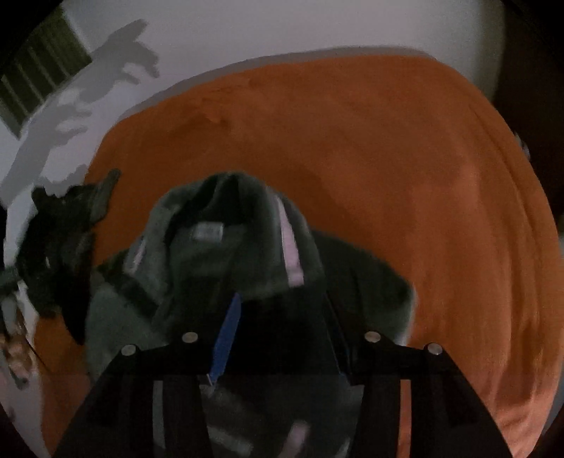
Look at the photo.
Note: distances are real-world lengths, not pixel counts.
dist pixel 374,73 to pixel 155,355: 26 in
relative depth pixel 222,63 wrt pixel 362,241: 15 in
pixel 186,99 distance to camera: 21 in
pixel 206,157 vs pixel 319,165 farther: pixel 206,157
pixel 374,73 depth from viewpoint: 16 in
